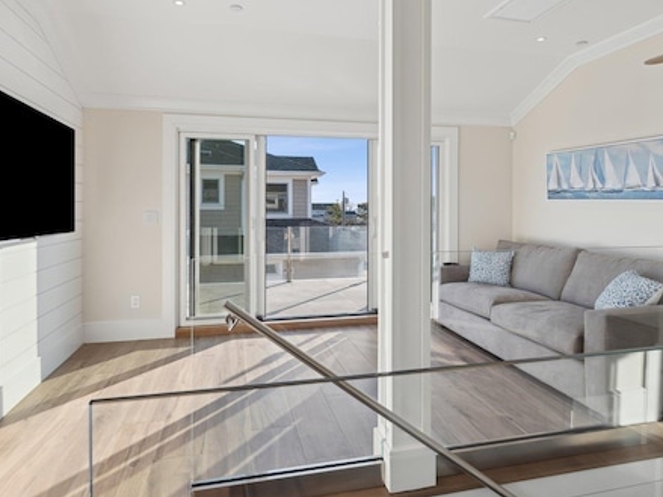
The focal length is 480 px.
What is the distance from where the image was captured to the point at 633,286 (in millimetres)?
3019

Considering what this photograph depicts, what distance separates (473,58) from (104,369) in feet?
12.9

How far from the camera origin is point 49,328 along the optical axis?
140 inches

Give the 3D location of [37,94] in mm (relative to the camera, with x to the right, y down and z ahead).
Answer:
(-2006, -1053, 3246)

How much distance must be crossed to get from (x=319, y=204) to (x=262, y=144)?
2.68ft

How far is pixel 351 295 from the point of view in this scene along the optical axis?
4417mm

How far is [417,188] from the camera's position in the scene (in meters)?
2.04

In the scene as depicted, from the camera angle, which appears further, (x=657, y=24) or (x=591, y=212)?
(x=591, y=212)

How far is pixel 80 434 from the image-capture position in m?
2.75

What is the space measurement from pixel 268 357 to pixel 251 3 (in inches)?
87.8

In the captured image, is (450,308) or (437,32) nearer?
(450,308)

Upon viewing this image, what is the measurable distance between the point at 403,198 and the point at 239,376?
1.31m

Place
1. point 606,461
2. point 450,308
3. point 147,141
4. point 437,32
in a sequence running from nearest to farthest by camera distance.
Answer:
point 606,461 → point 450,308 → point 437,32 → point 147,141

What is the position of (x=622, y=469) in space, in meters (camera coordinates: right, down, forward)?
(0.97, 0.73, 1.64)

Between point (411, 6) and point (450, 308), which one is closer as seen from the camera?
point (411, 6)

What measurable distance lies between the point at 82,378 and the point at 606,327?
3.46 meters

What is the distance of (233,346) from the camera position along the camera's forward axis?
2654 mm

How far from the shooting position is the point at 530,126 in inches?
189

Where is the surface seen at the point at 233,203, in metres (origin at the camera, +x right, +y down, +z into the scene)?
(-0.95, -0.44, 4.64)

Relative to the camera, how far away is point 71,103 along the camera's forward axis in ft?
12.9

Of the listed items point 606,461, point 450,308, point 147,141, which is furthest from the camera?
point 147,141

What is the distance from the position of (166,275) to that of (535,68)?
3867 millimetres

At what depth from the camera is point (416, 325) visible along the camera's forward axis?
208 centimetres
